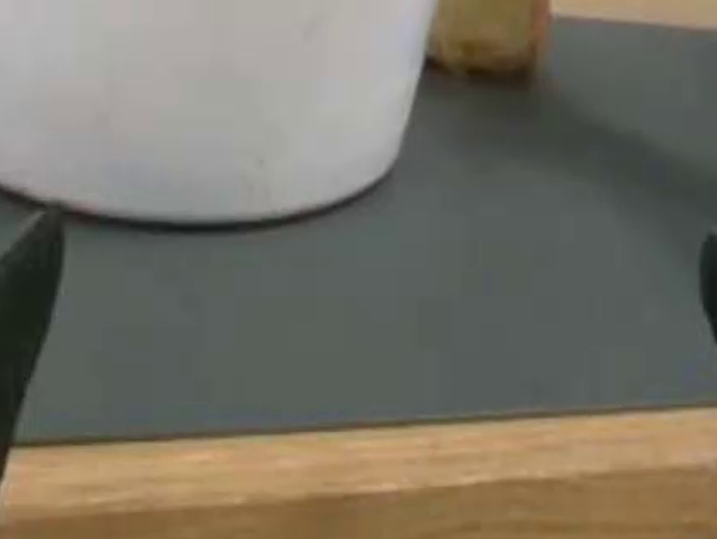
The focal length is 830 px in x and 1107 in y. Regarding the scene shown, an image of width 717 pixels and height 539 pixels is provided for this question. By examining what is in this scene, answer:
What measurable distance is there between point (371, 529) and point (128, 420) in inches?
2.69

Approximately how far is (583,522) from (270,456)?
92mm

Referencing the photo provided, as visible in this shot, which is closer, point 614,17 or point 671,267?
point 671,267

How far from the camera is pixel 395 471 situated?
8.83 inches

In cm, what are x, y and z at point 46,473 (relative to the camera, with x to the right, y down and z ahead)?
(-7.8, 3.8, 20.2)

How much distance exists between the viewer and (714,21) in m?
0.763

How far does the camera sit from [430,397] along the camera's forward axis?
0.812 feet

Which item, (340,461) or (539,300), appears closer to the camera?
(340,461)

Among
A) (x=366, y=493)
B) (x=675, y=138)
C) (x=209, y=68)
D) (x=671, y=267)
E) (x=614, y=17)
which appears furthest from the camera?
(x=614, y=17)

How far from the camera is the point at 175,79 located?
0.879ft

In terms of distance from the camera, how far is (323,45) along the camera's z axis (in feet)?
0.943

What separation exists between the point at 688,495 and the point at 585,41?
427 millimetres

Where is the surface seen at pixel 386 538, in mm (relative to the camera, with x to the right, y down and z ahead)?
(7, 54, 224)

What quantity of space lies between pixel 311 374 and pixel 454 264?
0.086 meters

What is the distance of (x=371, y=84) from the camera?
1.009 feet

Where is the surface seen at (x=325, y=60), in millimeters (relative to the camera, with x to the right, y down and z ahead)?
(-12, -55, 291)

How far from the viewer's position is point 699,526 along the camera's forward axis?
255 millimetres

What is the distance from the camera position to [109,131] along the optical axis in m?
0.272

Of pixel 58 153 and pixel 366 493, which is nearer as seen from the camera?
pixel 366 493

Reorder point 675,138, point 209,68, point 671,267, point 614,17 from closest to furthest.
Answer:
point 209,68 < point 671,267 < point 675,138 < point 614,17

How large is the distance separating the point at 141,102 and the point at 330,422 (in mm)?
103

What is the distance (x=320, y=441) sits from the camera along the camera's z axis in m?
0.229

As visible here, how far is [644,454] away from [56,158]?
0.660ft
